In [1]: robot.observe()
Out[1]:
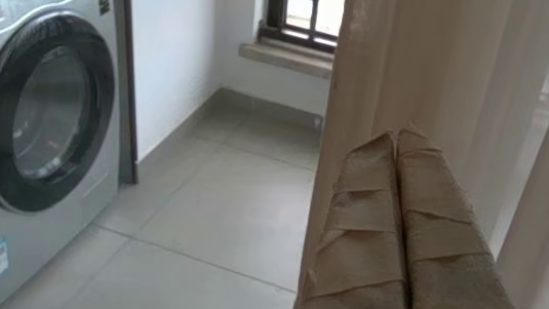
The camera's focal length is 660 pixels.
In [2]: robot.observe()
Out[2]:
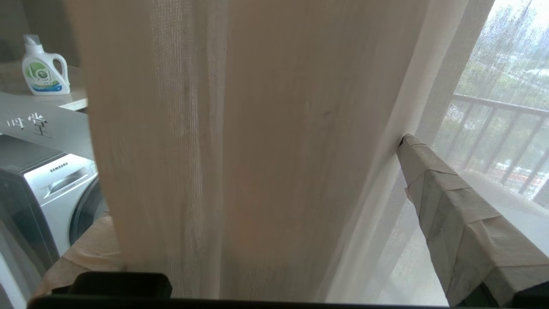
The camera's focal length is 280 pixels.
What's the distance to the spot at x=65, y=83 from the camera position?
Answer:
Its depth is about 1.26 m.
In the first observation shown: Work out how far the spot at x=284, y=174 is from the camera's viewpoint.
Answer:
It's about 2.14 m away.
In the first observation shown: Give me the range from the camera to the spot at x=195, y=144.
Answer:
Maybe 2.25 m.
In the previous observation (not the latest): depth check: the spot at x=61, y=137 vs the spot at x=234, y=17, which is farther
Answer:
The spot at x=234, y=17 is the farther one.
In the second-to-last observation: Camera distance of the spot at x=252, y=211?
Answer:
Maybe 2.00 m.
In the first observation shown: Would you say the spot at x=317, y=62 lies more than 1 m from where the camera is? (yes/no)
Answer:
yes
